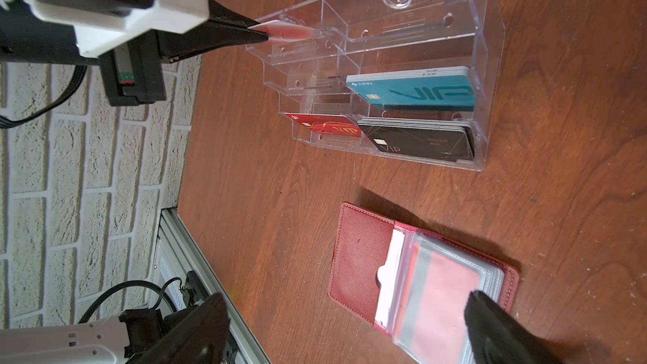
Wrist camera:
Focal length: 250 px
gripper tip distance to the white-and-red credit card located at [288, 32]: 19 centimeters
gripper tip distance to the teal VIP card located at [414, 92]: 14 centimeters
